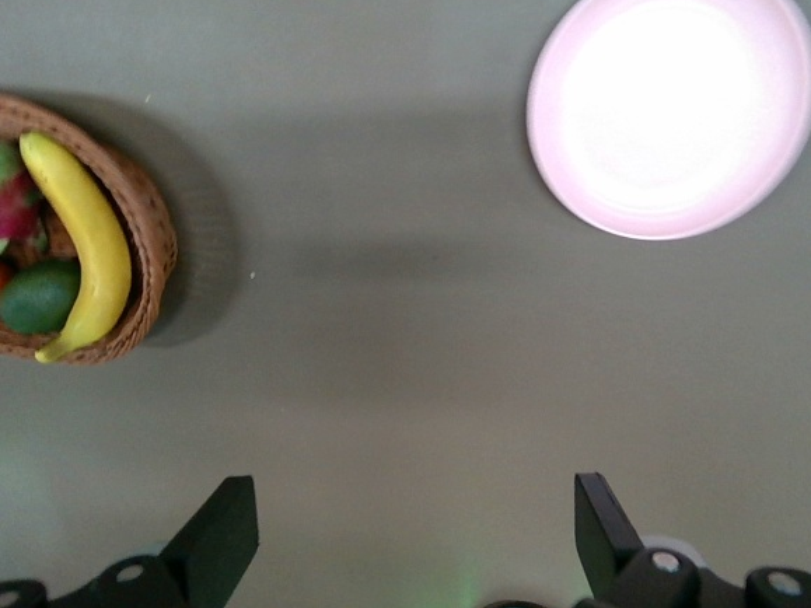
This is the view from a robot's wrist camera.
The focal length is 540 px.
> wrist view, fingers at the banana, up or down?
up
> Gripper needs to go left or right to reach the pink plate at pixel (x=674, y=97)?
right
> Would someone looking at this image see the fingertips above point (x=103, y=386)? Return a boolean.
false
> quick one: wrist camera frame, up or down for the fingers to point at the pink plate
up
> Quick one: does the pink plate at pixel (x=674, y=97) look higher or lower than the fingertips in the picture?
higher
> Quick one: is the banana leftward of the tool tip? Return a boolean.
true
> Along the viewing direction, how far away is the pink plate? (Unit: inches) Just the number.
15.9
